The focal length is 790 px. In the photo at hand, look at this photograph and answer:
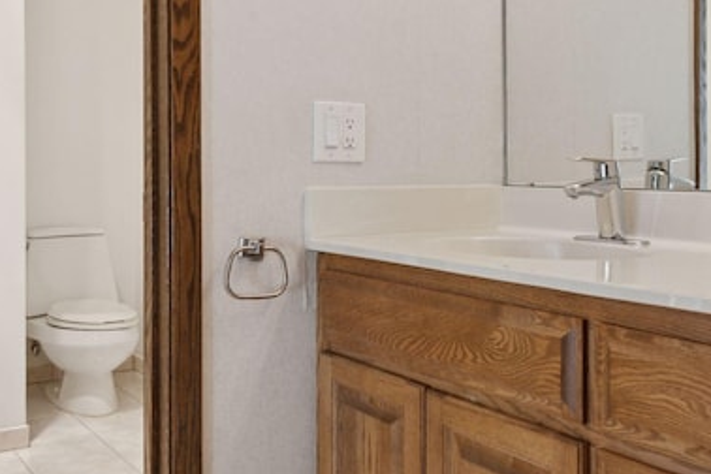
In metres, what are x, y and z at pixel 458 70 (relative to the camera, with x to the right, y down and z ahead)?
(0.22, -0.36, 1.68)

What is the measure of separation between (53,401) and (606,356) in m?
2.90

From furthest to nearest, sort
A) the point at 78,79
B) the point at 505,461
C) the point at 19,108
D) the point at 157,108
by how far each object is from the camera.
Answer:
the point at 78,79, the point at 19,108, the point at 157,108, the point at 505,461

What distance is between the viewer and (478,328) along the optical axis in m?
1.15

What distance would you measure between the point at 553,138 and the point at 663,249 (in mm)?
379

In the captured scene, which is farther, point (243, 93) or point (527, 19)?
point (527, 19)

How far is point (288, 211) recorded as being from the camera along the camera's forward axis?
1.47 metres

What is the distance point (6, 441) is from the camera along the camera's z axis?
9.05 ft

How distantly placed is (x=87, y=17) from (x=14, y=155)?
118 cm

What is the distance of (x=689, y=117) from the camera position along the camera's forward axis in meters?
1.49

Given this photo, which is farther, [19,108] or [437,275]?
[19,108]

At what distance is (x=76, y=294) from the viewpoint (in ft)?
11.4

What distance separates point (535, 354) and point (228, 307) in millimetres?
586

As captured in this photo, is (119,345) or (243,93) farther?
(119,345)

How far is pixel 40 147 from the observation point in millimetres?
3518

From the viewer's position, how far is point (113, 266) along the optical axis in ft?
12.3

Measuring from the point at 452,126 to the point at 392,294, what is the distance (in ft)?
1.72

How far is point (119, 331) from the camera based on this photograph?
3074mm

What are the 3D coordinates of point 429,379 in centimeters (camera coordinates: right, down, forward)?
(11, 22, 124)

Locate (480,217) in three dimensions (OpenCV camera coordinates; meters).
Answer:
(0.27, -0.05, 1.74)

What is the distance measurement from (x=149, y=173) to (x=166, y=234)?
11 centimetres

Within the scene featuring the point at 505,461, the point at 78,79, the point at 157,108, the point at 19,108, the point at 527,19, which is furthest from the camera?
the point at 78,79

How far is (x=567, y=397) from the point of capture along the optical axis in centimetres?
103
